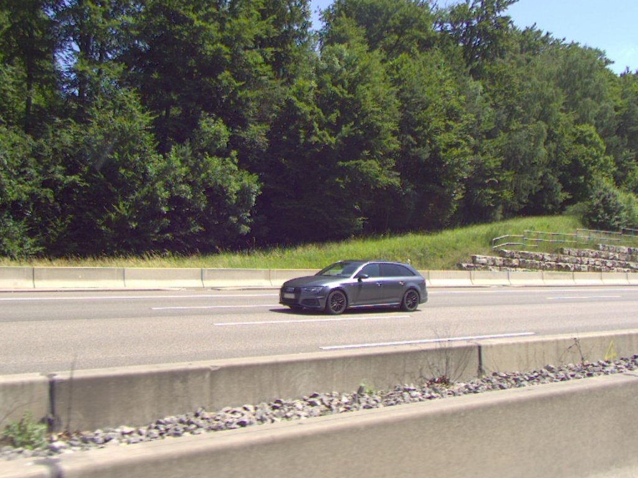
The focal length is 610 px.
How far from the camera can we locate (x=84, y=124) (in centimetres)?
3602

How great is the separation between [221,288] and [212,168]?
15920mm

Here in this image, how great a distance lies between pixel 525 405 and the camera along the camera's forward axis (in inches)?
128

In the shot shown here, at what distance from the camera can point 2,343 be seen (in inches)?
341

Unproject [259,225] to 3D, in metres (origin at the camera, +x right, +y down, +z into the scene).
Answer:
(-4.18, -0.87, 42.18)

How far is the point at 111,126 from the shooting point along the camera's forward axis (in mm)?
34971

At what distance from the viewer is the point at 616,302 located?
76.4 feet

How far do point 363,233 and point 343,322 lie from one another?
112ft

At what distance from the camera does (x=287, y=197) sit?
1672 inches

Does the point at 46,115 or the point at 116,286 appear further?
the point at 46,115

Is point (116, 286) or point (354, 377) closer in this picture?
point (354, 377)

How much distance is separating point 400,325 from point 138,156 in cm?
2677

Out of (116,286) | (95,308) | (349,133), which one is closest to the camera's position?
(95,308)

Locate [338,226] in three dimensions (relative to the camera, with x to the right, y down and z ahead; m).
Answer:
(1.29, -0.86, 44.64)

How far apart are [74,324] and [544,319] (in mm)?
11237

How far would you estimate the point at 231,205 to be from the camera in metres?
40.1

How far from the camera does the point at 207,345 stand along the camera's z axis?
9410 mm

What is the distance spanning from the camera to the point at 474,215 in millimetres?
58864

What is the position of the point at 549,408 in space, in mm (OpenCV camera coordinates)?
(1153, 834, 3336)

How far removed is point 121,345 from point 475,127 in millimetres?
53420

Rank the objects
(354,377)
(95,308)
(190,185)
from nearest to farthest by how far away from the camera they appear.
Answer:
1. (354,377)
2. (95,308)
3. (190,185)

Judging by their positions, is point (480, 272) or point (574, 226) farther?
point (574, 226)

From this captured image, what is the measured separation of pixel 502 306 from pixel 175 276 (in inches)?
487
